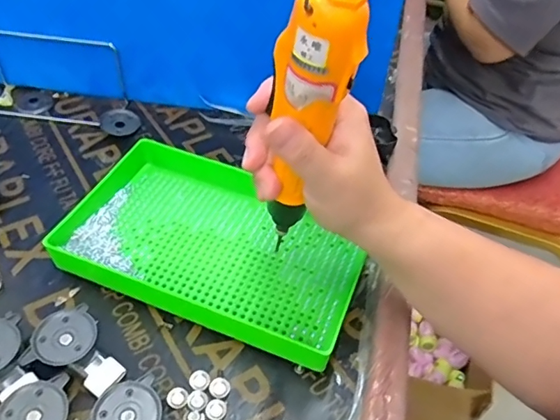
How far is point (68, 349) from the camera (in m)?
0.358
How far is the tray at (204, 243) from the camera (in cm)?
44.7
